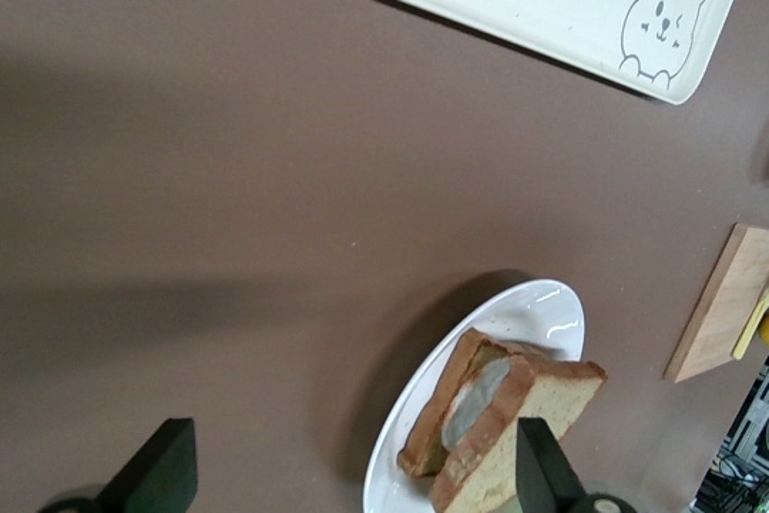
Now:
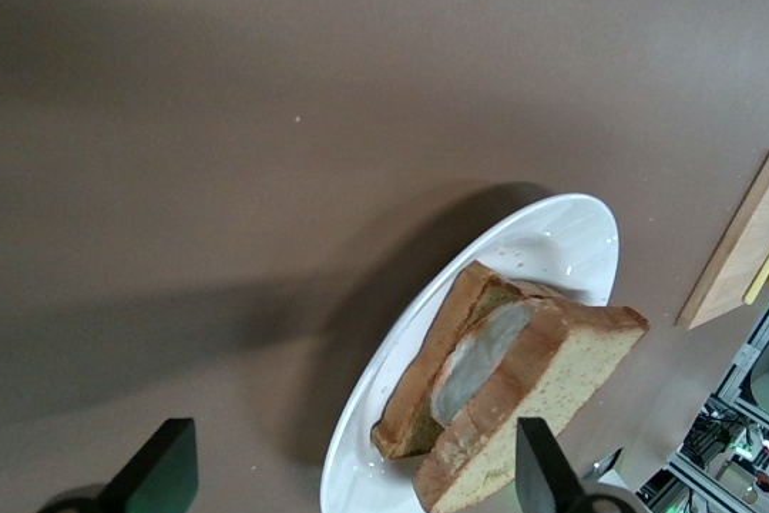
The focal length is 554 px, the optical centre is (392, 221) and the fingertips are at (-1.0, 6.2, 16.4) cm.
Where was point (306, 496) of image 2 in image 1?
[352, 509]
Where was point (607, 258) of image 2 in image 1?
[576, 324]
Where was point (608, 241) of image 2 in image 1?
[575, 311]
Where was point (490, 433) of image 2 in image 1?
[484, 453]
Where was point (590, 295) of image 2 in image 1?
[565, 353]
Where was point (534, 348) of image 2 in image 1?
[512, 390]
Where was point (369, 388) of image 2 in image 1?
[396, 422]
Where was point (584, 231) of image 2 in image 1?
[555, 304]
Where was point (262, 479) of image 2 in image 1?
[322, 491]
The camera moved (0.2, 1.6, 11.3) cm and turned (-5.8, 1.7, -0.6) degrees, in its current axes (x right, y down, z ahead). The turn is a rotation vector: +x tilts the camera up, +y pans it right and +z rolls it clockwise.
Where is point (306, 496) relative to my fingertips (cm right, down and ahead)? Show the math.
Same point in image 1: (352, 509)
Lens distortion: small
Without the rotation = (352, 509) rotated by (5.8, -1.7, 0.6) degrees = (335, 441)
Shift in y = 441 − 496 = -55 px
Pixels from centre = 441 − 221 = 220 px
Depth = (focal length × move down − pixels from centre × move ahead) / shift = (554 × 1.6 − 220 × 11.3) / (-55) = (886.4 − 2486) / (-55) = -1599.6 / (-55) = 29.1 cm
Right of the camera ≈ -4.5 cm
Down from the camera ≈ 14.6 cm
From the fingertips = (right, down, depth) − fingertips = (-4.5, 14.6, 29.1) − (-1.0, 6.2, 16.4) = (-3.5, 8.4, 12.7) cm
Between the fingers? no
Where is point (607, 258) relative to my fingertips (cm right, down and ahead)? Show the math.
Same point in image 1: (576, 324)
Lens distortion: small
Without the rotation = (576, 324) rotated by (5.8, -1.7, 0.6) degrees = (555, 268)
Shift in x = 555 − 607 = -52 px
Pixels from centre = 555 − 392 = 163 px
Depth = (focal length × move right − pixels from centre × move ahead) / shift = (554 × 0.2 − 163 × 11.3) / (-52) = (110.8 − 1841.9) / (-52) = -1731.1 / (-52) = 33.3 cm
Right of the camera = (x − centre x) × depth / focal length = (607 − 392) × 33.3 / 554 = 12.9 cm
Down from the camera = (y − centre y) × depth / focal length = (258 − 221) × 33.3 / 554 = 2.2 cm
From the fingertips = (right, down, depth) − fingertips = (12.9, 2.2, 33.3) − (-1.0, 6.2, 16.4) = (13.9, -4.0, 16.9) cm
Between the fingers? no
